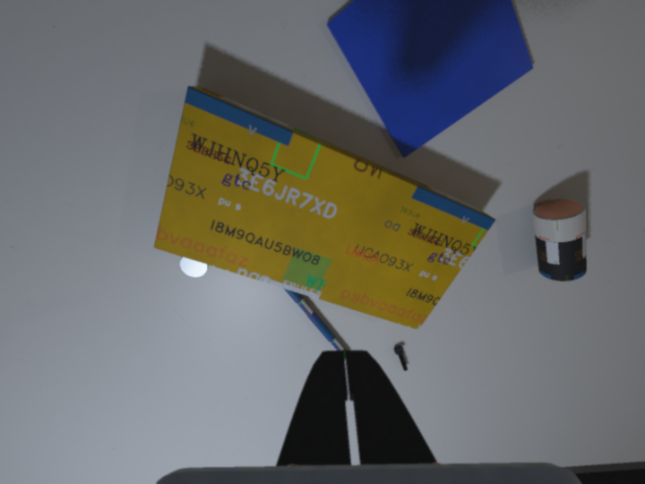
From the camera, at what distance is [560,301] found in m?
0.300

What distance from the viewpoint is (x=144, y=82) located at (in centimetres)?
19.7

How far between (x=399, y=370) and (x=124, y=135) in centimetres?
33.2

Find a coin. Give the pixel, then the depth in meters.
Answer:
(193, 267), 0.257 meters

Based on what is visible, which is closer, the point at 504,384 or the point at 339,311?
the point at 339,311

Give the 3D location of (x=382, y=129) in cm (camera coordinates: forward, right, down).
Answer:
(21.9, 4.4, -8.2)

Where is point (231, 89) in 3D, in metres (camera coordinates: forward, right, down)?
(0.202, -0.061, -0.103)

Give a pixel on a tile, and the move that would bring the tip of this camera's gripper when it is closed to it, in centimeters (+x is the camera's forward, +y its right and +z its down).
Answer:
[430, 59], offset (6.6, 6.1, -16.9)

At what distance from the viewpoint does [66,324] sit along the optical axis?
0.277 meters

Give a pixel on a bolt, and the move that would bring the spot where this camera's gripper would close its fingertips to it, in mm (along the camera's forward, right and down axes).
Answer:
(399, 353), offset (174, 69, 65)

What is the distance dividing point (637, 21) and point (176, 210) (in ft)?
1.093

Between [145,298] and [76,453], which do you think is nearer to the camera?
[145,298]

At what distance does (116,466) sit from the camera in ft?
1.227

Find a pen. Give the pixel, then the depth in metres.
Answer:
(316, 320), 0.282 metres

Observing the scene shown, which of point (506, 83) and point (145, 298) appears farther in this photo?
point (145, 298)

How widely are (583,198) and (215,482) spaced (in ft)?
1.048

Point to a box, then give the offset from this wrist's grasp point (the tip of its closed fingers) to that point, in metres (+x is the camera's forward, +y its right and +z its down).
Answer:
(310, 214), offset (0.082, -0.018, -0.068)

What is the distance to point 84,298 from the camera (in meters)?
0.266

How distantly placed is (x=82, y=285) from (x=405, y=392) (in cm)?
34.2

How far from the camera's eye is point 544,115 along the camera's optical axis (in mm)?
221

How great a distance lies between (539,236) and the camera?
0.246 meters

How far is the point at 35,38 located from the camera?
18.4 cm

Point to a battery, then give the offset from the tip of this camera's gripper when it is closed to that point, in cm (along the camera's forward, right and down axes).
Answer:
(561, 238), offset (10.1, 17.6, -5.1)
